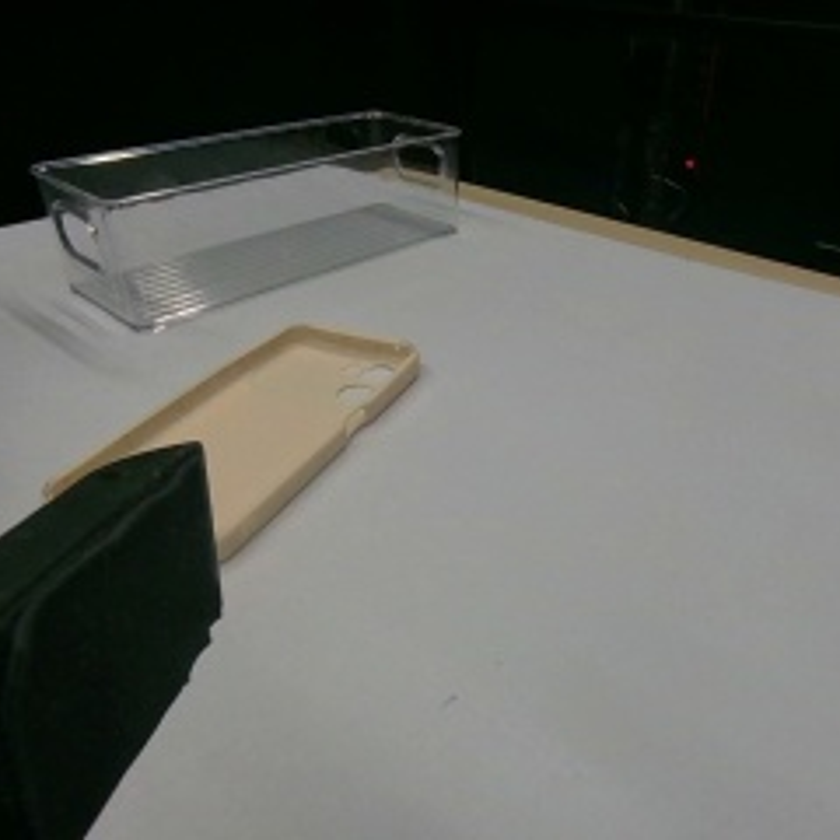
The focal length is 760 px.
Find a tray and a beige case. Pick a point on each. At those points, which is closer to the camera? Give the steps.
Tray: pixel (201, 218), depth ~ 41.5 cm
Beige case: pixel (278, 411), depth ~ 34.7 cm
Depths: 34.7 < 41.5
Closer to the camera: beige case
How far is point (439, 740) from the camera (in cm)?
20.7
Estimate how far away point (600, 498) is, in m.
0.30
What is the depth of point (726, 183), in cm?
201.4
